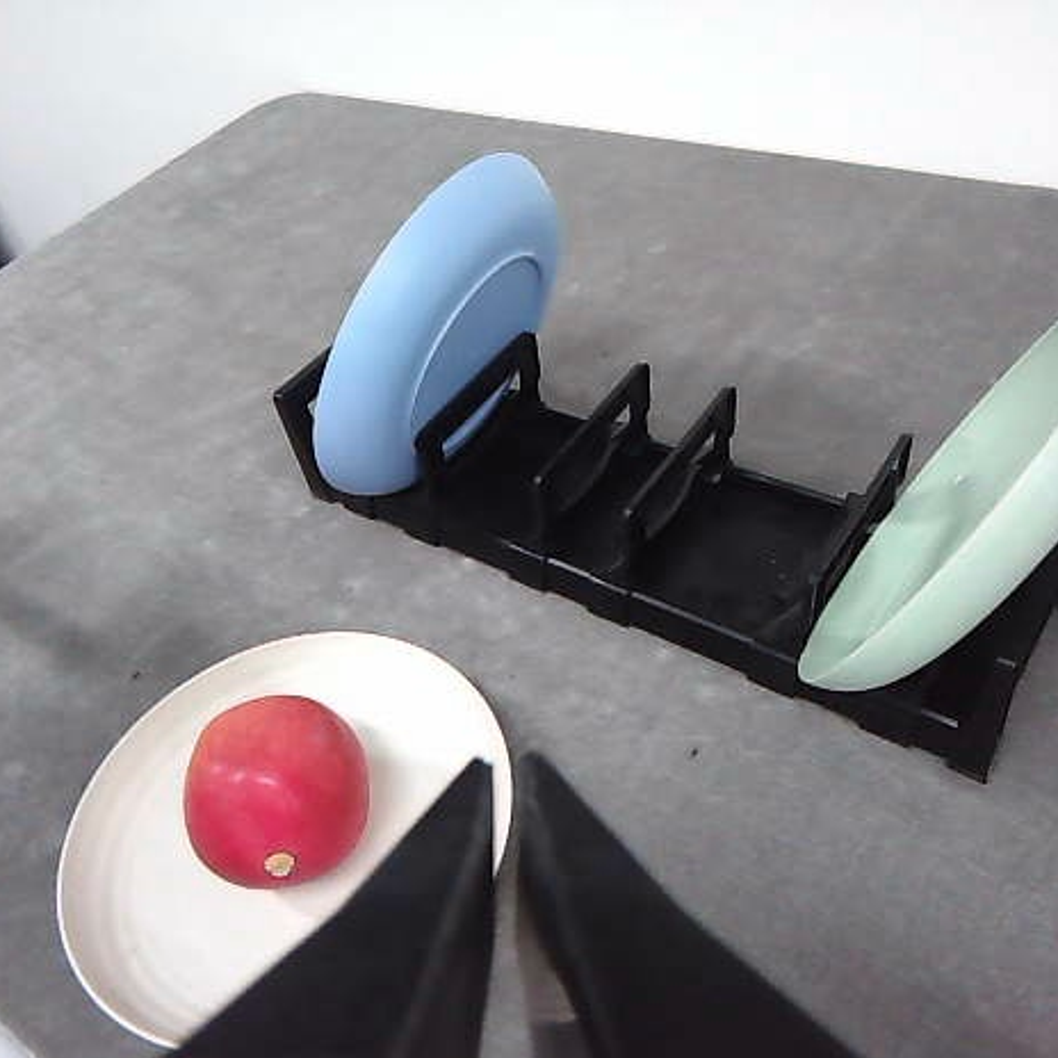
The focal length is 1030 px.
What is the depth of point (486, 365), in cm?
56.6
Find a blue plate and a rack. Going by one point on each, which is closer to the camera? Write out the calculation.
Blue plate: at (461, 283), depth ≈ 48.7 cm
Rack: at (694, 548), depth ≈ 54.4 cm
Comparison: 48.7 < 54.4
Closer to the camera: blue plate
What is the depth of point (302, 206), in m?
0.91
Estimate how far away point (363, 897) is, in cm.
9.0
